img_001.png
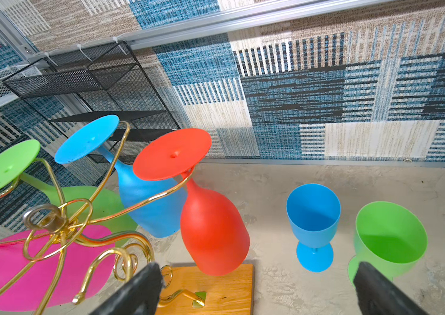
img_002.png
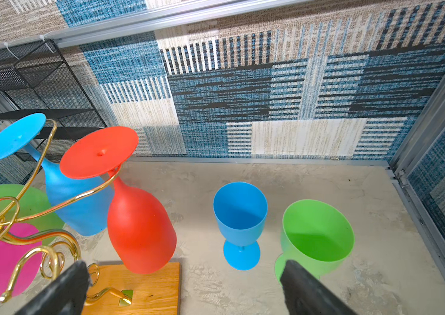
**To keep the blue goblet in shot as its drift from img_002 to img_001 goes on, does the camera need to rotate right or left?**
right

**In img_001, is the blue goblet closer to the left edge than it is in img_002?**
no

